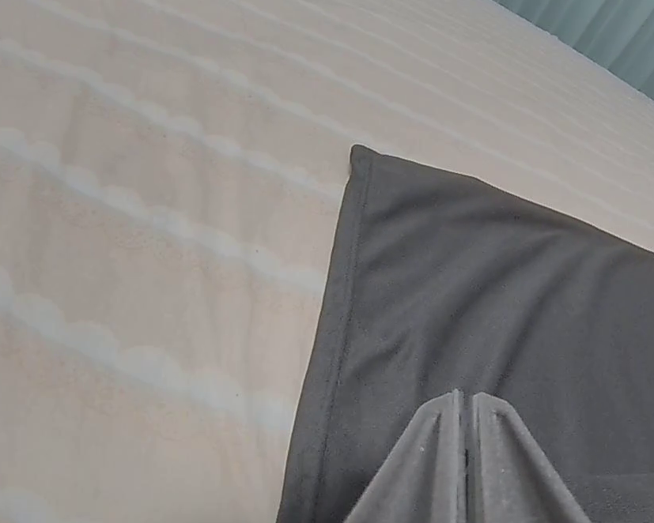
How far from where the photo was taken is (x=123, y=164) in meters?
0.24

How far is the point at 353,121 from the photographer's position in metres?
0.35

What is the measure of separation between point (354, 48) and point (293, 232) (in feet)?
0.97

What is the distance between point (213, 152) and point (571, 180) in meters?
0.39

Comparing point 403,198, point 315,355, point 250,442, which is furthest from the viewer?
point 403,198

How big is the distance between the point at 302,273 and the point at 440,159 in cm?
18.8

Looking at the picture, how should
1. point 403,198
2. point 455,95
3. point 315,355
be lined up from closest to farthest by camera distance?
1. point 315,355
2. point 403,198
3. point 455,95

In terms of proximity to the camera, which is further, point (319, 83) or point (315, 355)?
point (319, 83)

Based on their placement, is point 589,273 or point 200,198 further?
point 589,273

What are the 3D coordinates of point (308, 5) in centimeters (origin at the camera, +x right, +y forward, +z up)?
(-4.3, 48.4, 32.7)

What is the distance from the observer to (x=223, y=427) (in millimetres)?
179

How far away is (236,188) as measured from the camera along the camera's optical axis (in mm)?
263

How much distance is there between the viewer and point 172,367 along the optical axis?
0.616 ft

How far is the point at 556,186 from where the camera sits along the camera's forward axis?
392mm

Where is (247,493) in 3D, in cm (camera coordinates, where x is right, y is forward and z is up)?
(-3.7, 16.6, -9.4)

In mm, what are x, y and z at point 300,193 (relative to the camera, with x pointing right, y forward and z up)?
(-19, 277, 45)

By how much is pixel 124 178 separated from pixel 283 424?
162mm

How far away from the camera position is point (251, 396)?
0.19m

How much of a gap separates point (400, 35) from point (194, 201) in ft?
1.42

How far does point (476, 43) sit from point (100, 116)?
64.7 centimetres

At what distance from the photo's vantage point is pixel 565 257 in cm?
31.0

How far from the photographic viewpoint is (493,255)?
0.29 meters

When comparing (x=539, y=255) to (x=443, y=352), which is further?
(x=539, y=255)
